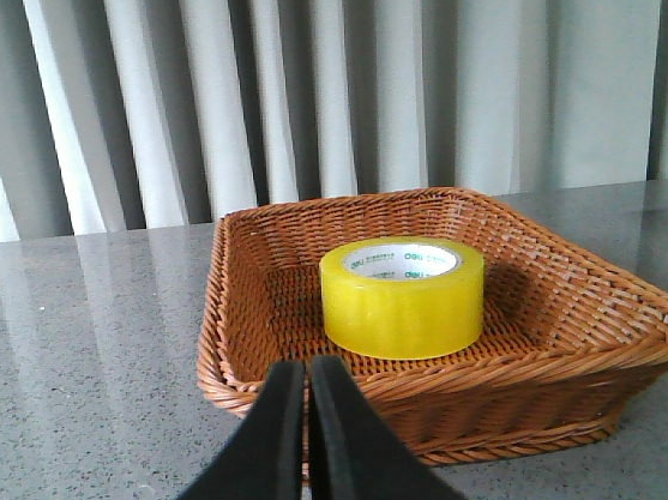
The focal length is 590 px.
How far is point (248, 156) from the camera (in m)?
0.745
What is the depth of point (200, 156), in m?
0.767
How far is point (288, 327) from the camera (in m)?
0.422
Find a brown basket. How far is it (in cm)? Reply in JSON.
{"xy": [581, 336], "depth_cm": 34.3}
